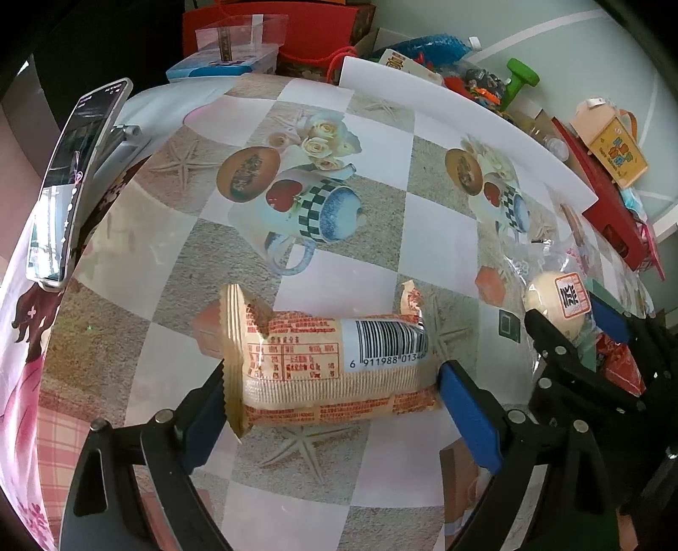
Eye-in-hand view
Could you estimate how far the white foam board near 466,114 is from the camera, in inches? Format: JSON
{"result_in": 8}

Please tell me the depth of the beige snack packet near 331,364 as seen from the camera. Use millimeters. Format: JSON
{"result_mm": 85}

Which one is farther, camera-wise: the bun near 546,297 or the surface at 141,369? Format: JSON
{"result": "bun near 546,297"}

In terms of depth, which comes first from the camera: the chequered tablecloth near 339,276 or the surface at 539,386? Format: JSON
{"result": "surface at 539,386"}

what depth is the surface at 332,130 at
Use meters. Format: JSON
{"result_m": 0.17}

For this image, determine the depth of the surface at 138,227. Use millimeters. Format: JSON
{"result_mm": 111}

